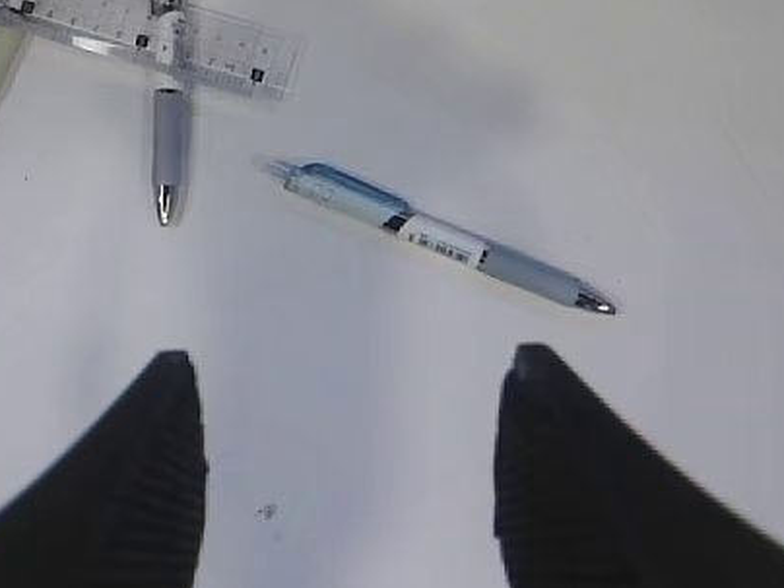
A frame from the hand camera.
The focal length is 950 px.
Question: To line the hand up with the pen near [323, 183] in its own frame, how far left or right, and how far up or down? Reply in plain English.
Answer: Move 0.3 cm left and 8.6 cm down.

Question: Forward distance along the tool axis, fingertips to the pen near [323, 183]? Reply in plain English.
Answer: 24.4 cm.

